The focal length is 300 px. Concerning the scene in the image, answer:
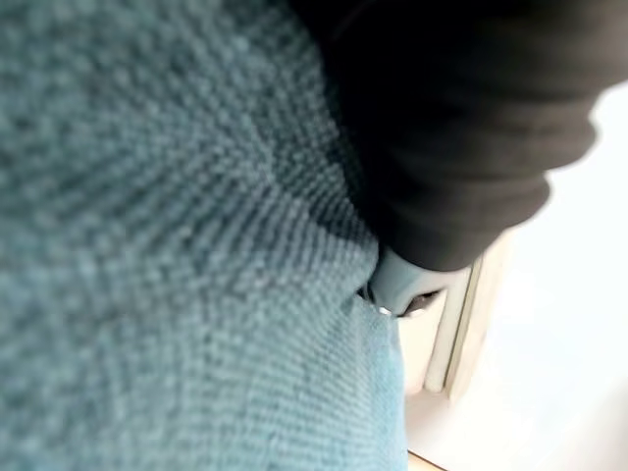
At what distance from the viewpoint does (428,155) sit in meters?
0.061

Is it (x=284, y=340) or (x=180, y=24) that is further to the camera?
(x=284, y=340)

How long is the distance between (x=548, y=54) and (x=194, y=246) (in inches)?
2.64

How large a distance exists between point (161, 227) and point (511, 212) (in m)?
0.074

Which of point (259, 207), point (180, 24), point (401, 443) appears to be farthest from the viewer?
point (401, 443)

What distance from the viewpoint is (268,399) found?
0.251 ft

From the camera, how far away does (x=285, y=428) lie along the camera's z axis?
7.8cm

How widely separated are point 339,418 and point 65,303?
8.0 centimetres

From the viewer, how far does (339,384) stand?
0.305 ft

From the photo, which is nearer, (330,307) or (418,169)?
(418,169)

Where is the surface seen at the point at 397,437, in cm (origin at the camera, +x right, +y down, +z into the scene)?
(3.2, 8.3, 12.9)

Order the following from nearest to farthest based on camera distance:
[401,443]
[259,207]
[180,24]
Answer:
1. [180,24]
2. [259,207]
3. [401,443]

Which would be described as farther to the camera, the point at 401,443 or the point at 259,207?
the point at 401,443

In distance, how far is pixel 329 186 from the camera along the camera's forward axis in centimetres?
7.7

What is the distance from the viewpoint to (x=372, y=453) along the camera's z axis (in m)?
0.102

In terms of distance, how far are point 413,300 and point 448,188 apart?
42 mm

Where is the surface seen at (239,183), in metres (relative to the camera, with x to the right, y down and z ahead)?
(-0.019, -0.014, 0.069)

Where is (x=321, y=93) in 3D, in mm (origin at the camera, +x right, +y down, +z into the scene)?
(0, -34, 69)

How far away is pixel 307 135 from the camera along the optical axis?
0.071m

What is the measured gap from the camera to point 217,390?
6.6 cm

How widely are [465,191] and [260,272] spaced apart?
0.160 feet

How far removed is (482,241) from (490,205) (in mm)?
10

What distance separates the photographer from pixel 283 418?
79 mm
